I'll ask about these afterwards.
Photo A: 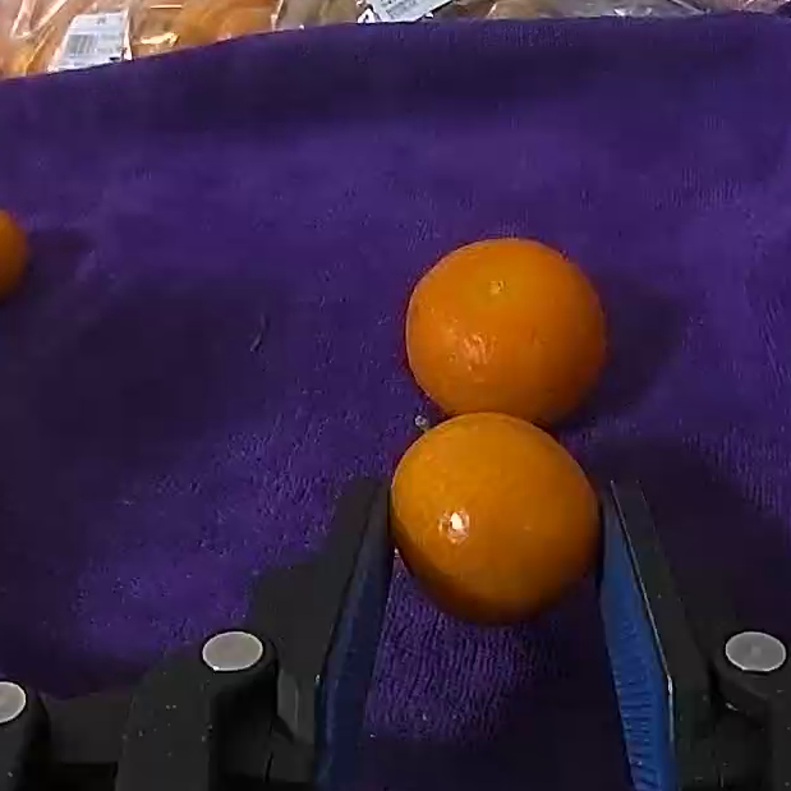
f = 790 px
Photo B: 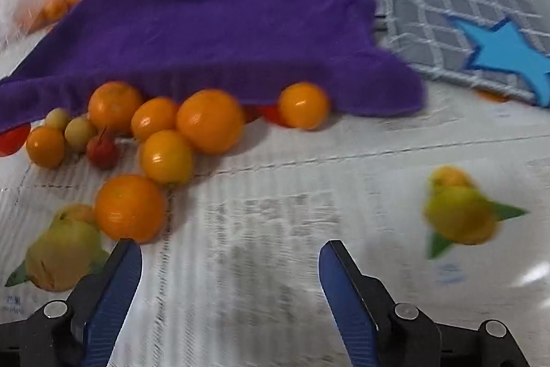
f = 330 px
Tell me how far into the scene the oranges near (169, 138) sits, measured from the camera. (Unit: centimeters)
19.3 cm.
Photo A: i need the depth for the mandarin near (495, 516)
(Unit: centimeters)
10.6 cm.
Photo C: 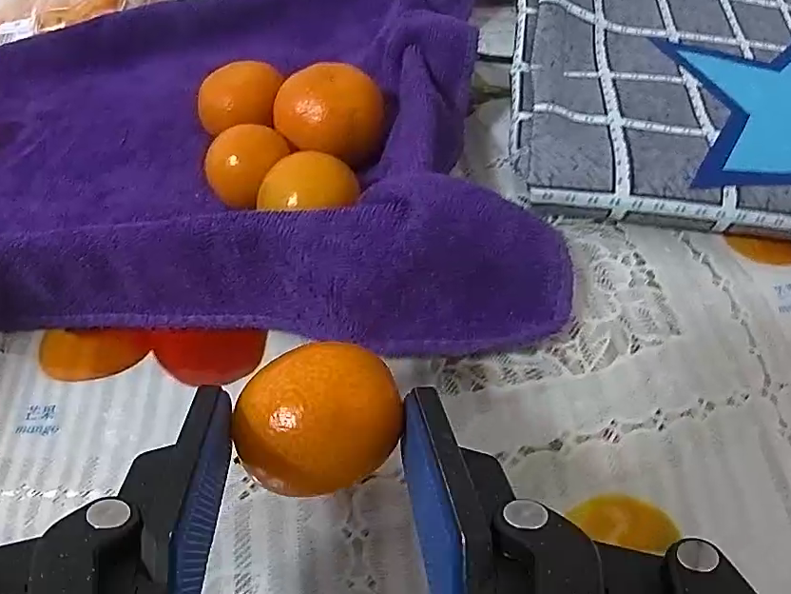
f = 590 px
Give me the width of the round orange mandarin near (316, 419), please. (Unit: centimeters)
3.4 cm.
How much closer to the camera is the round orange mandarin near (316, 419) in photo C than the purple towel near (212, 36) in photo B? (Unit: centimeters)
21.1 cm.
